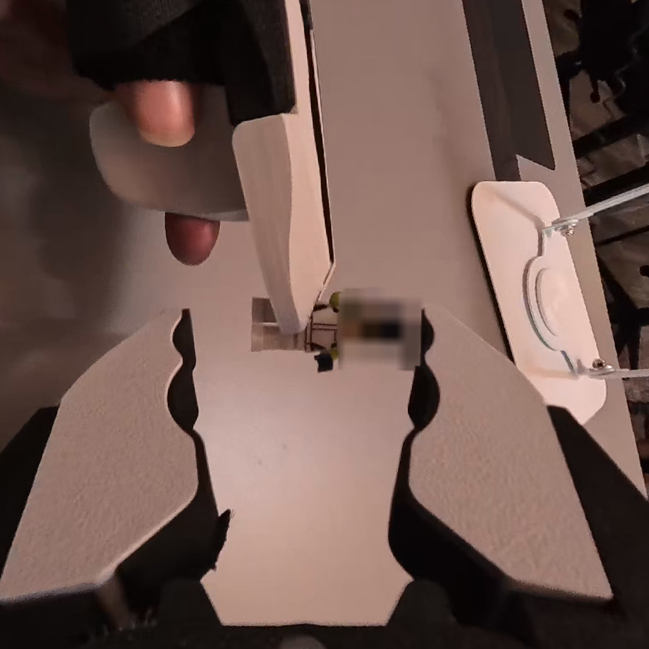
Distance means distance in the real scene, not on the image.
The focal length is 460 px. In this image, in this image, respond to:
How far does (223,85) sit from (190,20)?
0.015m

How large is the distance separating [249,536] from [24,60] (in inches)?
7.37

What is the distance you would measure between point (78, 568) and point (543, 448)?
7.5cm

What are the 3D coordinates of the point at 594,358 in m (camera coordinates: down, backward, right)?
(0.035, -0.474, 0.266)

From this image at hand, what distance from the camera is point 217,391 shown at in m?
0.202

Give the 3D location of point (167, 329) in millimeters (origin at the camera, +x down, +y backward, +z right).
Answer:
(2, -112, -39)

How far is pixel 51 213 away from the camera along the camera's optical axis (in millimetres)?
172

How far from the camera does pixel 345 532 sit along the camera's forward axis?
233mm

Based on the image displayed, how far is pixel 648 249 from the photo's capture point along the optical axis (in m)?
3.282

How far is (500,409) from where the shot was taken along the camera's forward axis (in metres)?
0.090

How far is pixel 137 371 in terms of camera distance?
0.318 ft

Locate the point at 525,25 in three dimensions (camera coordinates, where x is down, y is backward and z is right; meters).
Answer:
(-0.328, -0.535, 0.218)

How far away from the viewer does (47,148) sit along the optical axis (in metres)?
0.176

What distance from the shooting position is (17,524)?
0.065m

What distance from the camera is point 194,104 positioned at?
10.8cm
